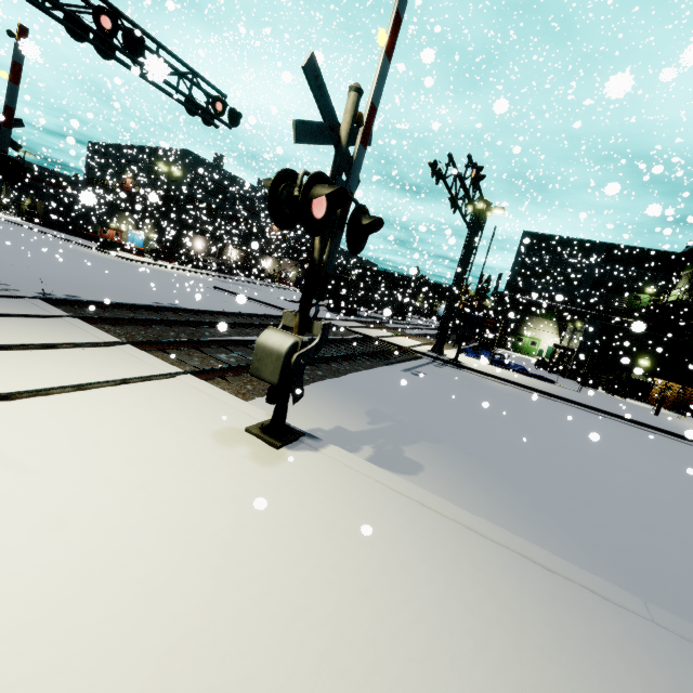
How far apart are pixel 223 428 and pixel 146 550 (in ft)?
8.01

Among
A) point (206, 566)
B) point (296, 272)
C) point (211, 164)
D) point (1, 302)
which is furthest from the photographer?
point (296, 272)

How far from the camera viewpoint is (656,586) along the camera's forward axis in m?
4.67

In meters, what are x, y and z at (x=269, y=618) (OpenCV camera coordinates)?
(-0.58, 2.06, 2.62)

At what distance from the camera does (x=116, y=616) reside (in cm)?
236

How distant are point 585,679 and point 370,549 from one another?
76.2 inches

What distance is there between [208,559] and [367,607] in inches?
55.8

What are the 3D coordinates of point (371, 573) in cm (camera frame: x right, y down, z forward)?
(24, 215, 328)

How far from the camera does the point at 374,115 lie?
521cm

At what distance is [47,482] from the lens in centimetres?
336

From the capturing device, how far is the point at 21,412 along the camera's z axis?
440 centimetres

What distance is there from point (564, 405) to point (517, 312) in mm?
31152

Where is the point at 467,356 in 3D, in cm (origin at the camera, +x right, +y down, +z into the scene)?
(843, 72, 2419)

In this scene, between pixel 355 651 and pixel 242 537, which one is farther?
pixel 242 537

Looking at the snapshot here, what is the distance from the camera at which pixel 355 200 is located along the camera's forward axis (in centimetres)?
527

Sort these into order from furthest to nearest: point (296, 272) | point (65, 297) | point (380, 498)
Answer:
point (296, 272) → point (65, 297) → point (380, 498)

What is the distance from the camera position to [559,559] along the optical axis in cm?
420

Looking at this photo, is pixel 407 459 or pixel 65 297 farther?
pixel 65 297

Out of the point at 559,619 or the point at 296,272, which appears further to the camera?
the point at 296,272

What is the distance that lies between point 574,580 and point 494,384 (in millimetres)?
14196

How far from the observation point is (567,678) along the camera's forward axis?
9.04 ft

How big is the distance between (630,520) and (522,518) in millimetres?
2664

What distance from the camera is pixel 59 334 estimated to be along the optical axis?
7.61m
